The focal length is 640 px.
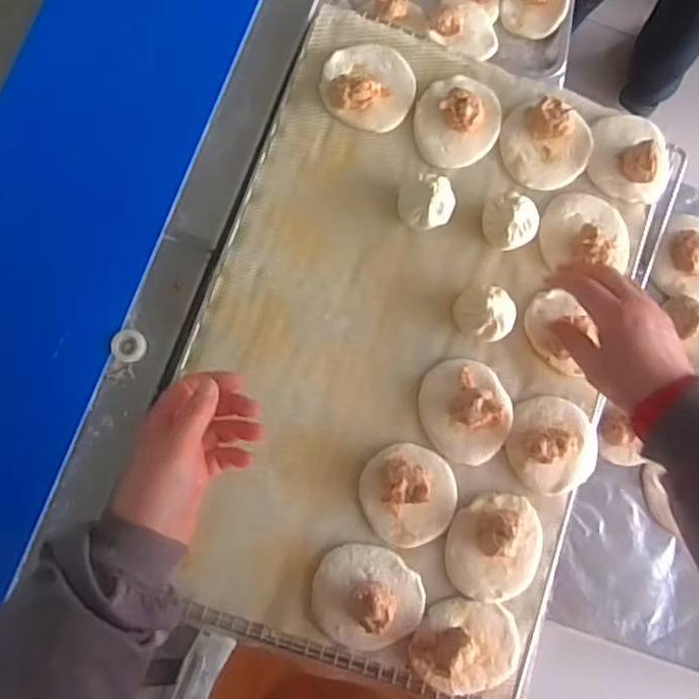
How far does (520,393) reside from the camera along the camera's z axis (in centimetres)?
63.9

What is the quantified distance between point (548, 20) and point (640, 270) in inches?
15.84

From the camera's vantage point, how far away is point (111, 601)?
38.2 cm

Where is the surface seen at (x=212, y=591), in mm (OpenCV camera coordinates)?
(-125, 221, 600)

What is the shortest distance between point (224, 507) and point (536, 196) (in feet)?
1.426

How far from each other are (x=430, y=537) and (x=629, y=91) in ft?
4.175

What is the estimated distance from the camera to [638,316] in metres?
0.488

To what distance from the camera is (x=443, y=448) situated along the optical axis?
0.621 m

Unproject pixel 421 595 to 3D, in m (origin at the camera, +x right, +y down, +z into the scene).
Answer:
(0.066, 0.226, 0.602)

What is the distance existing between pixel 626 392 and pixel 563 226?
22.3 centimetres

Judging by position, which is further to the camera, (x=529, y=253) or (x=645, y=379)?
(x=529, y=253)

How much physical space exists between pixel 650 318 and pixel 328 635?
0.392m

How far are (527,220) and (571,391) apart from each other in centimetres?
17.5

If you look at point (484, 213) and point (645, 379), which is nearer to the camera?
point (645, 379)

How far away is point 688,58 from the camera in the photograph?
1336 mm

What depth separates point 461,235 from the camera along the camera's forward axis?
64.4 centimetres

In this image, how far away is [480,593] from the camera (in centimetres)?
60.1

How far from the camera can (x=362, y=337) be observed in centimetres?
63.3

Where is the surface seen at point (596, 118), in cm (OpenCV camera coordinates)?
(25.6, -23.9, 65.5)

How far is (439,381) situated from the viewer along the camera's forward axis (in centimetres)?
62.3
